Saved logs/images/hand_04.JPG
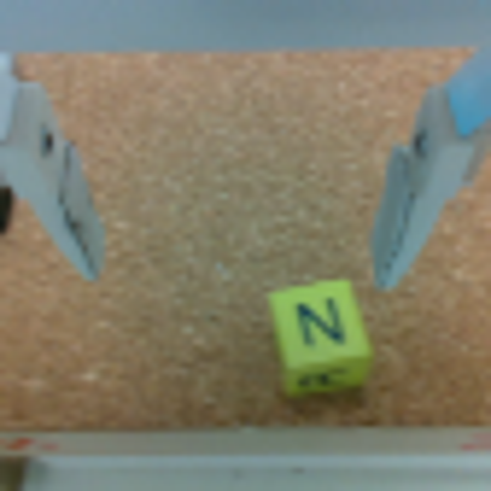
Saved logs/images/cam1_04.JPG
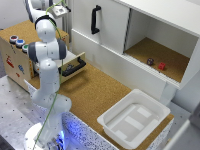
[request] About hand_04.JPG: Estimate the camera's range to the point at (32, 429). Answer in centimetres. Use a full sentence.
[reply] The point at (32, 429) has a depth from the camera of 27.1 cm.
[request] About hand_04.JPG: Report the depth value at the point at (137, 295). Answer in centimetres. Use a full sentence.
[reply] The image puts the point at (137, 295) at a depth of 30.1 cm.
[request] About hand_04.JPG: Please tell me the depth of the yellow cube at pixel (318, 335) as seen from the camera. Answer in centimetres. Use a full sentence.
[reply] In camera coordinates, the yellow cube at pixel (318, 335) has a depth of 25.0 cm.
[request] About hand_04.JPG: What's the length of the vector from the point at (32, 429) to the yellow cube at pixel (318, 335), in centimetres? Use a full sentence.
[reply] In the real scene, the point at (32, 429) and the yellow cube at pixel (318, 335) are separated by 13.2 cm, point to point.
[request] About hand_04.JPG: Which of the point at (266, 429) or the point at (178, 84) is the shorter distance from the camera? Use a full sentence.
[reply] Out of the point at (266, 429) and the point at (178, 84), closest to the camera is the point at (266, 429).
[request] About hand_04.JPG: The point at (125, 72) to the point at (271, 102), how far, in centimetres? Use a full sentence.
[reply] In the real scene, the point at (125, 72) and the point at (271, 102) are separated by 9.4 cm, point to point.
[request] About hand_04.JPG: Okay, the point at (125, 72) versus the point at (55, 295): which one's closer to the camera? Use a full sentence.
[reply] Between the point at (125, 72) and the point at (55, 295), the one that comes first in depth is the point at (55, 295).
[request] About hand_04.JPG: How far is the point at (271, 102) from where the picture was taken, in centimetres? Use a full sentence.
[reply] The distance between the lens and the point at (271, 102) is 36.2 cm.
